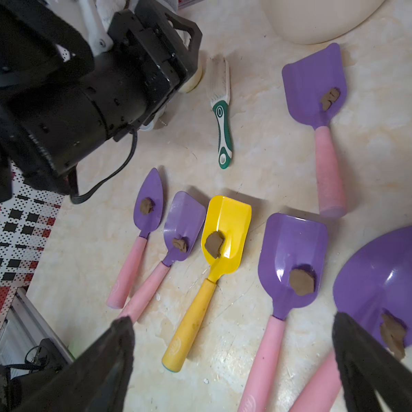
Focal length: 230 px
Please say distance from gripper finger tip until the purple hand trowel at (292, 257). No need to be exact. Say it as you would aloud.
seventeen centimetres
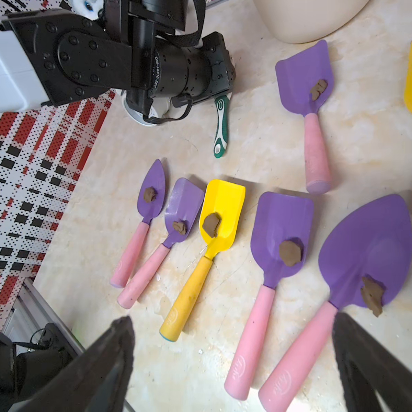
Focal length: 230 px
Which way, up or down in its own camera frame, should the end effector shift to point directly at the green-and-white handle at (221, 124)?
up
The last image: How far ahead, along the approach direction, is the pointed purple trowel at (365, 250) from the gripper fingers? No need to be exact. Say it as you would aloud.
twelve centimetres
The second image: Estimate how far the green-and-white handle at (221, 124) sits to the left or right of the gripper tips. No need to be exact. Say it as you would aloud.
two centimetres to the left
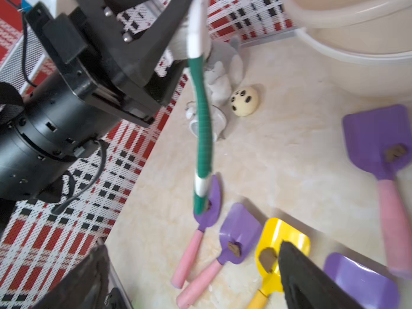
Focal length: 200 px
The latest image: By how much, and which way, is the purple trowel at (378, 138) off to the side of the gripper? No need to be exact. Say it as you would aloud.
twenty-six centimetres to the right
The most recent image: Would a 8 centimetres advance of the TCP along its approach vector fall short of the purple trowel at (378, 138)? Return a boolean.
true
